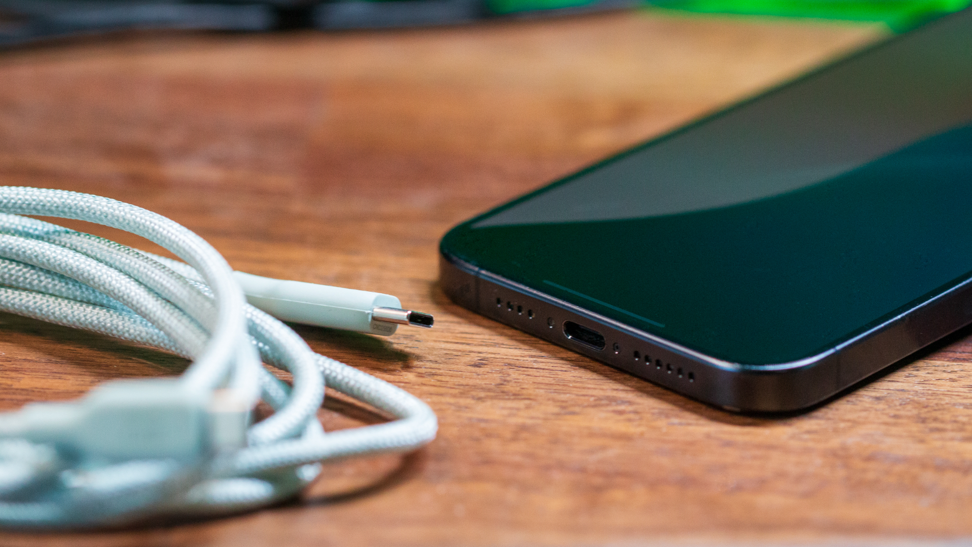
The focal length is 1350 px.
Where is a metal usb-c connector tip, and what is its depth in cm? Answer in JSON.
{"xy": [402, 317], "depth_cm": 16.3}
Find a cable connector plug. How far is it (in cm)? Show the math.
Pixel: (328, 305)
Edges: (237, 281), (431, 324)
Size in the image = √((431 - 237)² + (324 - 281)²) = 199 px
Actual size ≈ 2.4 cm
Distance = focal length · actual size / size in the image = 1350 · 2.4 / 199 = 16.3 cm
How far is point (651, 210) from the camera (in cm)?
18.1
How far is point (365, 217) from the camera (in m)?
0.212
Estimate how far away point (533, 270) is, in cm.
17.0
